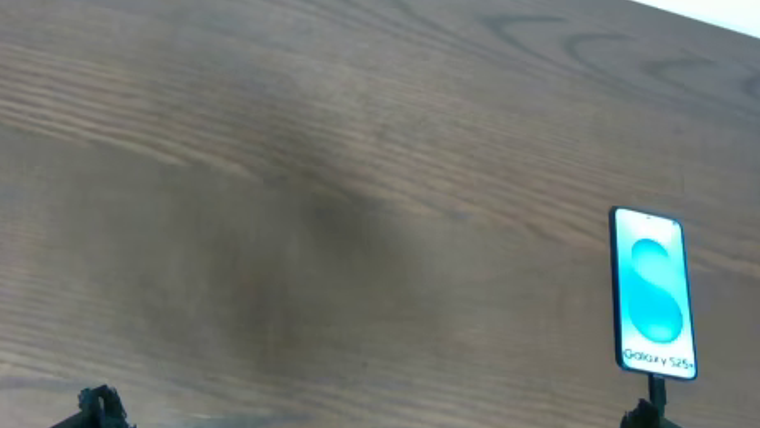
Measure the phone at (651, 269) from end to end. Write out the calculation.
Real size ≈ 15.5 cm
Edge pixels: (648, 212), (657, 372)
Apparent size = √((657 − 648)² + (372 − 212)²) = 160 px
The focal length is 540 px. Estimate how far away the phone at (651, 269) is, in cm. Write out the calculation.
Distance = focal length × real size / apparent size = 540 × 15.5 / 160 = 52.3 cm
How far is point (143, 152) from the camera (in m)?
0.433
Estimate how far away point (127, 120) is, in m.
0.440
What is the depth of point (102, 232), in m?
0.402
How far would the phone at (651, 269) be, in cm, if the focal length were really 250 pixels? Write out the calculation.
Distance = focal length × real size / apparent size = 250 × 15.5 / 160 = 24.2 cm
